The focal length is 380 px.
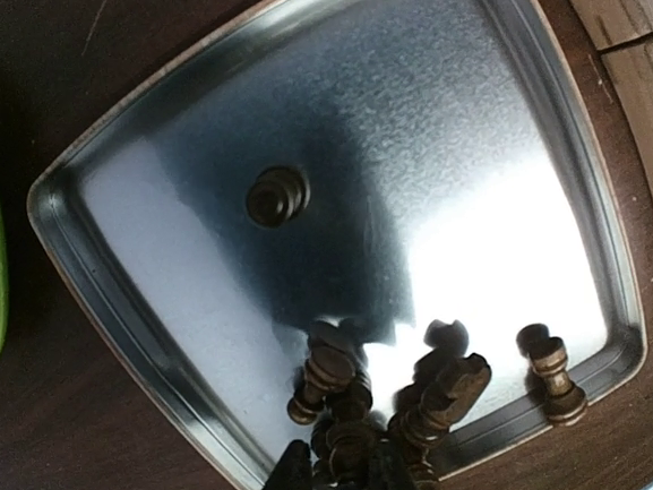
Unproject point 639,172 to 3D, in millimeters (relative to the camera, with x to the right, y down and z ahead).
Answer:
(112, -27, 103)

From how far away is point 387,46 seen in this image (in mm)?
99

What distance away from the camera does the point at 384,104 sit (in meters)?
0.104

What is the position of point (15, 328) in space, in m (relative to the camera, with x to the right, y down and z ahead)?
(-0.143, 0.037, 0.132)

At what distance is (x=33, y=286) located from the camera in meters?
0.125

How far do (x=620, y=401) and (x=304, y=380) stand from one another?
0.474 feet

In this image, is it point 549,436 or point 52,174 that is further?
point 549,436

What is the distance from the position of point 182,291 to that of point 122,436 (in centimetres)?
8.7

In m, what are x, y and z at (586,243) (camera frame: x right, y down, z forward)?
(0.090, -0.001, 0.111)

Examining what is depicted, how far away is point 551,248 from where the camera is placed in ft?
0.367

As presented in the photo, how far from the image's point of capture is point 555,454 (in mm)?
136

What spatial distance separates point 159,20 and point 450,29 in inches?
3.55

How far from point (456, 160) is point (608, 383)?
116 mm

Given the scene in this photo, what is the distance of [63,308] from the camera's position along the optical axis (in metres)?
0.127

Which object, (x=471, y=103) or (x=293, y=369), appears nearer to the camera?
(x=471, y=103)

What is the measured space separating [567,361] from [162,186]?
15.0 cm

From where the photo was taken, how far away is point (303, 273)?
118 millimetres

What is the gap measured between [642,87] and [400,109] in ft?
0.259

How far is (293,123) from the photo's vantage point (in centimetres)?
10.6

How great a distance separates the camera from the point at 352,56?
3.95 inches
